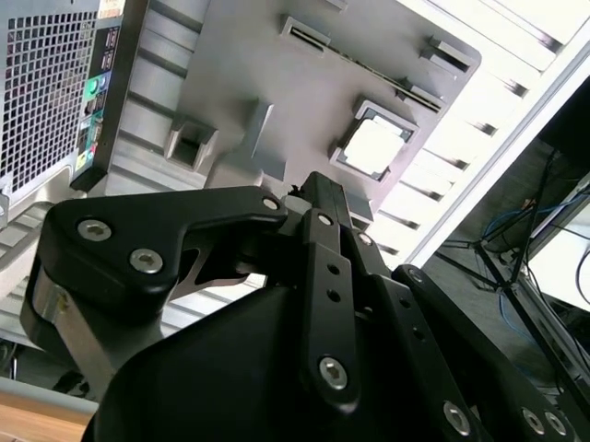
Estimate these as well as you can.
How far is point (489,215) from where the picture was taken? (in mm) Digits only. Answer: 1355
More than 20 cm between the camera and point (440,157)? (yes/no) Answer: Yes
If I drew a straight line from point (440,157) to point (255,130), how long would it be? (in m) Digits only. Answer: 0.193
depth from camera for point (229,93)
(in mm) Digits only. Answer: 320
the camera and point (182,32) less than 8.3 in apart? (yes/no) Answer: No
